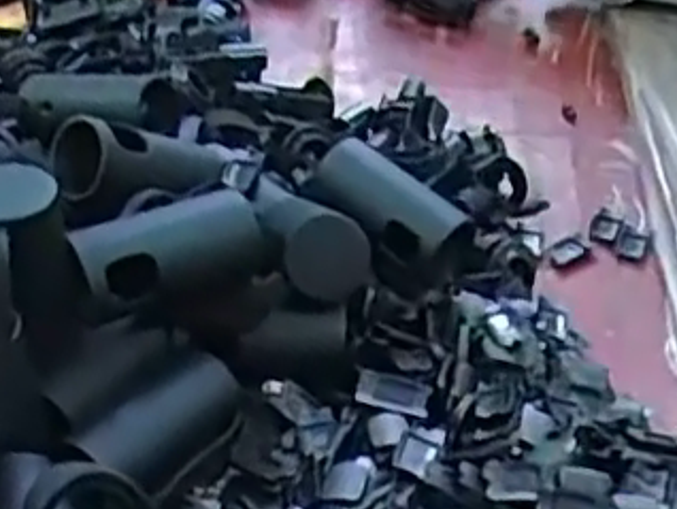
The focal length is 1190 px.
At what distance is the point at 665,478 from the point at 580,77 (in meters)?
0.307

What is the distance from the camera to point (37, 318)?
37.7 cm

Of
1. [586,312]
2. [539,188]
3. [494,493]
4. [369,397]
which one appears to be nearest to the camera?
[494,493]

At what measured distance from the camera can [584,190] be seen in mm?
554

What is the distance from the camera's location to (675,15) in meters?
0.674

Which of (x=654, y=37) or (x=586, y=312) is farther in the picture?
(x=654, y=37)

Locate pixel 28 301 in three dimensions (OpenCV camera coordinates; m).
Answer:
(-0.095, 0.015, 0.373)

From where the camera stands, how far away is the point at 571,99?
0.625 metres

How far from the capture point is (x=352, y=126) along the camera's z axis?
56.4 centimetres

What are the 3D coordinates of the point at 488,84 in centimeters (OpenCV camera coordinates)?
(8.1, -9.1, 64.6)

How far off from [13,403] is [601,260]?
0.262m

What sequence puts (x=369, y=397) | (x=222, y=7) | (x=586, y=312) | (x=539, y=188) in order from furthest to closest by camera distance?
1. (x=222, y=7)
2. (x=539, y=188)
3. (x=586, y=312)
4. (x=369, y=397)

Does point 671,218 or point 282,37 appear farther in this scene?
point 282,37

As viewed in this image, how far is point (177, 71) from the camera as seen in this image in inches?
21.27

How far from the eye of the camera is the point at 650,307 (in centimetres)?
48.4

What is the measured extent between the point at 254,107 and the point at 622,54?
0.228 meters

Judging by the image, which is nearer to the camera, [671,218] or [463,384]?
[463,384]

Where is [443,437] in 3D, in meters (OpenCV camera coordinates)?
(0.034, 0.058, 0.375)

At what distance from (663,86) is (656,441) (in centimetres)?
26.6

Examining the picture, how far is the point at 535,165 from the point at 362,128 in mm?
86

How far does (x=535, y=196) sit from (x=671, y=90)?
0.384ft

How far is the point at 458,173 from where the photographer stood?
51.0cm

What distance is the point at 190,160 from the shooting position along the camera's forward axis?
0.470 metres
